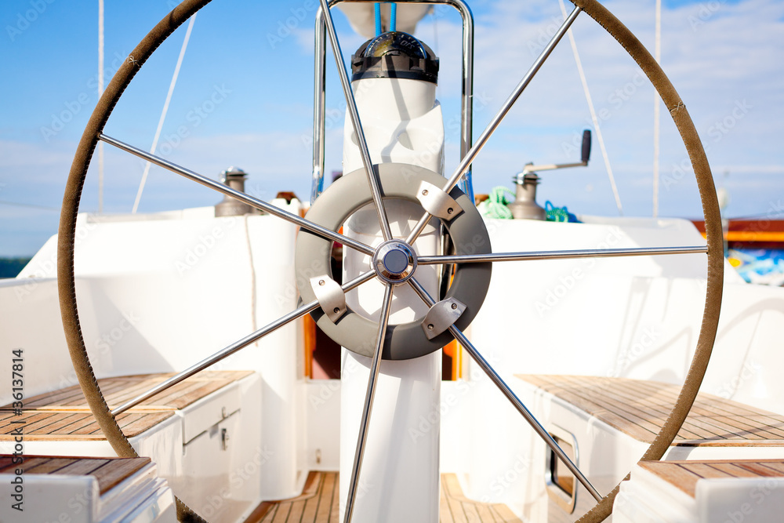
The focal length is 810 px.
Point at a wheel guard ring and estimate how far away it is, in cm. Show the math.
Location: (338, 215)
Endpoints: (319, 197), (466, 326)
Apparent size = √((466 − 319)² + (326 − 197)²) = 196 px
Actual size ≈ 28.2 cm
Distance = focal length × actual size / apparent size = 810 × 28.2 / 196 = 116.5 cm
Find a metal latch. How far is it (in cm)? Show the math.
Location: (329, 296)
Endpoints: (318, 276), (339, 318)
Apparent size = √((339 − 318)² + (318 − 276)²) = 47 px
Actual size ≈ 6.7 cm
Distance = focal length × actual size / apparent size = 810 × 6.7 / 47 = 115.5 cm
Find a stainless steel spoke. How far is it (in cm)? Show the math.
Location: (560, 255)
Endpoints: (416, 259), (705, 248)
Apparent size = √((705 − 416)² + (259 − 248)²) = 289 px
Actual size ≈ 40.2 cm
Distance = focal length × actual size / apparent size = 810 × 40.2 / 289 = 112.7 cm
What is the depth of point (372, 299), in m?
1.238
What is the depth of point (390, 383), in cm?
123.8
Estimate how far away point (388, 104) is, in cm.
126.8
